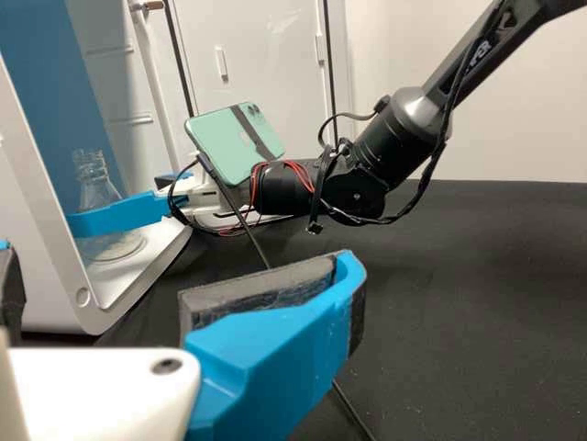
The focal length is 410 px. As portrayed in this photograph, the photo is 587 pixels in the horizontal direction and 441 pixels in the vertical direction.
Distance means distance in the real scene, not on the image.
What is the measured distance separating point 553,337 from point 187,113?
0.489 m

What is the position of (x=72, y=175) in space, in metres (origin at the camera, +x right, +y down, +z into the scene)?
(-0.272, -0.057, 0.517)

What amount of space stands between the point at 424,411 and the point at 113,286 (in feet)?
1.150

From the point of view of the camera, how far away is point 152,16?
0.514 meters

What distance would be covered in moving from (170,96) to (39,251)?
0.271 meters

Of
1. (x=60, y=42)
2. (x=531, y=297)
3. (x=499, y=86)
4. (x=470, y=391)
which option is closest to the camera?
(x=470, y=391)

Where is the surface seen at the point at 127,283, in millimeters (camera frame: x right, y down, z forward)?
(-189, 71, 477)

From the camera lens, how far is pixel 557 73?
1.956 ft

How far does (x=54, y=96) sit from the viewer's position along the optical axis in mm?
491

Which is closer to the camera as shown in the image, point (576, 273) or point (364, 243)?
point (576, 273)

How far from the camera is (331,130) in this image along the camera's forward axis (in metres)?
0.624

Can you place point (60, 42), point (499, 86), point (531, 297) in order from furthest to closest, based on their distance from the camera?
point (499, 86) → point (60, 42) → point (531, 297)

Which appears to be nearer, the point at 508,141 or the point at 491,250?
the point at 491,250

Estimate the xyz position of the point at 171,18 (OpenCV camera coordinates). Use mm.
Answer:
(-149, -254, 519)

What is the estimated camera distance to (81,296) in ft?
1.327

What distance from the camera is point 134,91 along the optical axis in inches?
21.20

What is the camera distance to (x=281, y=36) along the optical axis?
56.0cm

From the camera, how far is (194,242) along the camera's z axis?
2.016ft

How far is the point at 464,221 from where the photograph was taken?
1.872ft

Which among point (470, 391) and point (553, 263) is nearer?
point (470, 391)

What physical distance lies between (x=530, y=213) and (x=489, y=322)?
0.255 m

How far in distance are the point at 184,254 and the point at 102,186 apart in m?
0.140

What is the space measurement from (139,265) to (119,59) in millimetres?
260
